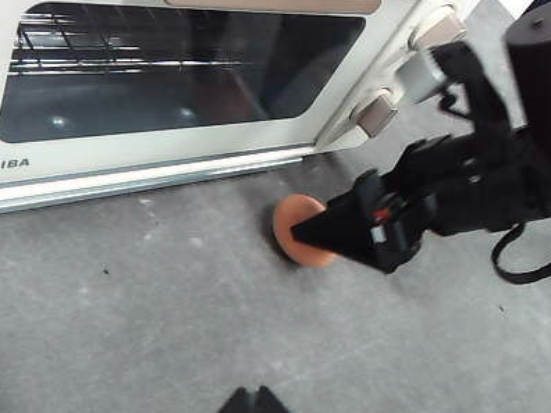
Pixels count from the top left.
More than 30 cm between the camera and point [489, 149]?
Yes.
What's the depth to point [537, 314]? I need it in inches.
I'd estimate 22.5 in.
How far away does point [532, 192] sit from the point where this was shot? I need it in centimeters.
37.0 cm or so.
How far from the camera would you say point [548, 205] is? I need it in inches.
The camera is 14.4 in from point [548, 205].
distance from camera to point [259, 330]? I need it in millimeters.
Looks like 412 mm.
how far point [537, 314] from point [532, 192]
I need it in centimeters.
Close to 24.4 cm.
